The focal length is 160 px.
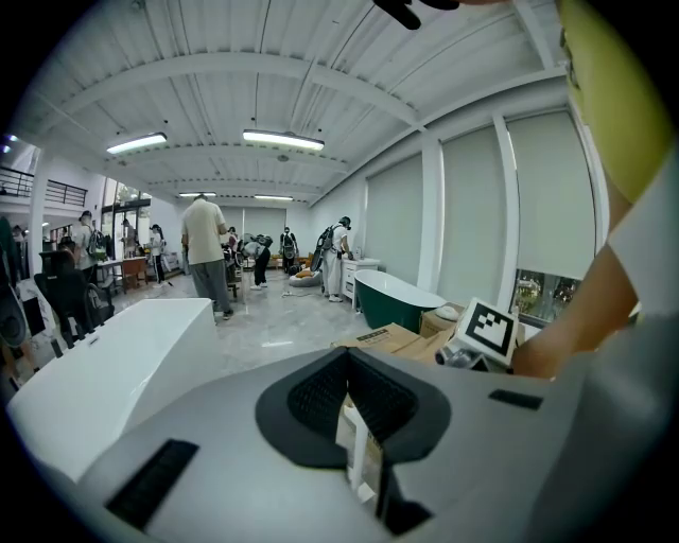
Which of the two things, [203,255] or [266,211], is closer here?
[203,255]

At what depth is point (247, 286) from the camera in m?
3.45

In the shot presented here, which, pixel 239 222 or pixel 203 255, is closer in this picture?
pixel 203 255

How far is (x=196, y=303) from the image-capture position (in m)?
0.97

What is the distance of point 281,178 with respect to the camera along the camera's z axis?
3949 mm

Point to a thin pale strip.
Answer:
[355,440]

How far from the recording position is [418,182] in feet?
6.91

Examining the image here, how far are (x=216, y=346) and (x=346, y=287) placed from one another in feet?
7.10

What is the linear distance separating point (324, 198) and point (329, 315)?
3.99 m

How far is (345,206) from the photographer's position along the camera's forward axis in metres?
3.83

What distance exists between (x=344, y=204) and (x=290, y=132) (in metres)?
2.24

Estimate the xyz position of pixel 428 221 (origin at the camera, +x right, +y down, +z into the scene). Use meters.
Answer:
(1.090, -0.637, 1.868)

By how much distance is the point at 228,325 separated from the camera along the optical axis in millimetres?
1725

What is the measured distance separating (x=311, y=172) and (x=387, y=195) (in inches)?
87.00

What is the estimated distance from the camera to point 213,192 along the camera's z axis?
3698 millimetres

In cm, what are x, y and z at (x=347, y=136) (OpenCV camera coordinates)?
(7.2, -226.1, 222.2)

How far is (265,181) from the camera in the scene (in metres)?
4.08

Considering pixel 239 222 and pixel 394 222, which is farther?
pixel 239 222
